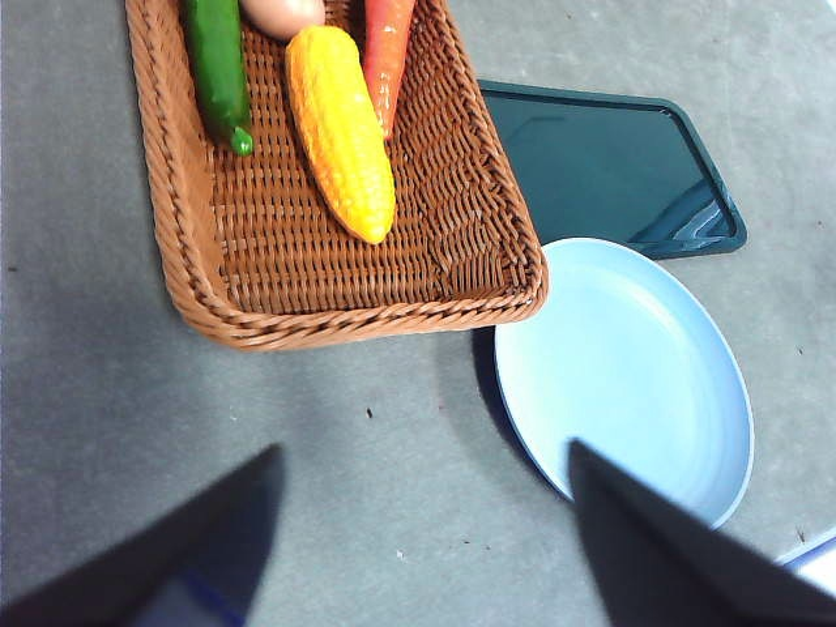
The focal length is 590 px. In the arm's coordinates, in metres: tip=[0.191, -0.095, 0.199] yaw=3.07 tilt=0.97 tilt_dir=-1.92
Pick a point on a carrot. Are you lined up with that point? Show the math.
Carrot: pixel (385, 54)
Where the gripper would land if lowered vertically: (276, 582)
Offset right in the image: about 0.017 m
Offset up in the image: about 0.298 m
Image right, in the arm's axes = (cos(yaw), sin(yaw)) = (cos(3.07), sin(3.07)) = (-0.997, 0.072)
Image up, in the arm's axes = (-sin(yaw), cos(yaw)) = (-0.072, -0.997)
Move = offset right * image right + offset up * image up = 0.017 * (-0.997, 0.072) + 0.298 * (-0.072, -0.997) = (-0.038, -0.296) m
Target = tip + move = (0.191, -0.095) + (-0.038, -0.296) = (0.153, -0.391) m
Distance to move = sqrt((-0.038)^2 + (-0.296)^2) = 0.298 m
Lined up (within 0.02 m)? 0.298 >= 0.02, so no
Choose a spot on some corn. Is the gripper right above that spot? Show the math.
Corn: pixel (341, 131)
Where the gripper would land if lowered vertically: (276, 582)
Offset right in the image: about -0.006 m (as if seen from straight overhead; perspective puts the point's pixel right of the landing spot)
Offset up in the image: about 0.216 m
Image right, in the arm's axes = (cos(yaw), sin(yaw)) = (cos(3.07), sin(3.07)) = (-0.997, 0.072)
Image up, in the arm's axes = (-sin(yaw), cos(yaw)) = (-0.072, -0.997)
Move = offset right * image right + offset up * image up = -0.006 * (-0.997, 0.072) + 0.216 * (-0.072, -0.997) = (-0.010, -0.216) m
Target = tip + move = (0.191, -0.095) + (-0.010, -0.216) = (0.181, -0.311) m
Distance to move = sqrt((-0.010)^2 + (-0.216)^2) = 0.216 m
Lined up (within 0.02 m)? 0.216 >= 0.02, so no
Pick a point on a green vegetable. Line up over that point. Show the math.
Green vegetable: pixel (216, 67)
Where the gripper would land if lowered vertically: (276, 582)
Offset right in the image: about -0.077 m
Offset up in the image: about 0.251 m
Image right, in the arm's axes = (cos(yaw), sin(yaw)) = (cos(3.07), sin(3.07)) = (-0.997, 0.072)
Image up, in the arm's axes = (-sin(yaw), cos(yaw)) = (-0.072, -0.997)
Move = offset right * image right + offset up * image up = -0.077 * (-0.997, 0.072) + 0.251 * (-0.072, -0.997) = (0.059, -0.256) m
Target = tip + move = (0.191, -0.095) + (0.059, -0.256) = (0.250, -0.351) m
Distance to move = sqrt(0.059^2 + (-0.256)^2) = 0.263 m
Already lined up (within 0.02 m)? 0.263 >= 0.02, so no
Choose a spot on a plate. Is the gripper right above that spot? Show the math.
Plate: pixel (627, 379)
Where the gripper would land if lowered vertically: (276, 582)
Offset right in the image: about 0.219 m
Offset up in the image: about 0.138 m
Image right, in the arm's axes = (cos(yaw), sin(yaw)) = (cos(3.07), sin(3.07)) = (-0.997, 0.072)
Image up, in the arm's axes = (-sin(yaw), cos(yaw)) = (-0.072, -0.997)
Move = offset right * image right + offset up * image up = 0.219 * (-0.997, 0.072) + 0.138 * (-0.072, -0.997) = (-0.228, -0.122) m
Target = tip + move = (0.191, -0.095) + (-0.228, -0.122) = (-0.037, -0.217) m
Distance to move = sqrt((-0.228)^2 + (-0.122)^2) = 0.259 m
Lined up (within 0.02 m)? 0.259 >= 0.02, so no
